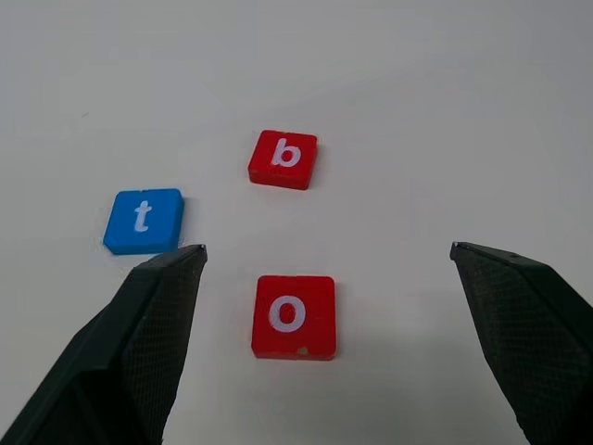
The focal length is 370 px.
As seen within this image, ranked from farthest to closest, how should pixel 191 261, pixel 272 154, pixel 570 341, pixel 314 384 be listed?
pixel 272 154 → pixel 314 384 → pixel 191 261 → pixel 570 341

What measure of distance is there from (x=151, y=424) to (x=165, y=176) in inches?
6.48

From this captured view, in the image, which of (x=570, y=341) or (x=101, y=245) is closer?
(x=570, y=341)

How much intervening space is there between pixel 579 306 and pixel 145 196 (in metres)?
0.178

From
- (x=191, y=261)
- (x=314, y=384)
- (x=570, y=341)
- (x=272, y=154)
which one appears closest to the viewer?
(x=570, y=341)

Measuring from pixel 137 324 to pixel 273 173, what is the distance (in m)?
0.140

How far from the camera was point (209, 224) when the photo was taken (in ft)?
0.627

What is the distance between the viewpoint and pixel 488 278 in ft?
0.281

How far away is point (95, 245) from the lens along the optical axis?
0.185 m

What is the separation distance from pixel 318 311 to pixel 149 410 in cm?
9.5

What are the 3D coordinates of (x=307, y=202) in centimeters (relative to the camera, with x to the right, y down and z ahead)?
(0.8, -1.1, 20.1)

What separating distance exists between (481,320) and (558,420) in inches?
1.10

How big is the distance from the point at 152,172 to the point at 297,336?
0.129m

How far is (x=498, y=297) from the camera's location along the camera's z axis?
0.082 m

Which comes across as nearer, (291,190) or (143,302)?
(143,302)

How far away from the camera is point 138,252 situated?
0.179 meters

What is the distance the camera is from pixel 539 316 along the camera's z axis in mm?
68

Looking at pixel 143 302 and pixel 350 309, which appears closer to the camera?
pixel 143 302

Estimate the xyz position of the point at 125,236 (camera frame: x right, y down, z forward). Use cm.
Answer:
(-8.0, 0.7, 17.5)

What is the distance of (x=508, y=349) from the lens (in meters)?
0.077

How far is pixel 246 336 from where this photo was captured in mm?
156

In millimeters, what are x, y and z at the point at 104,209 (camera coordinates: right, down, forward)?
(-102, -7, 197)

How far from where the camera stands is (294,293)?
0.516ft
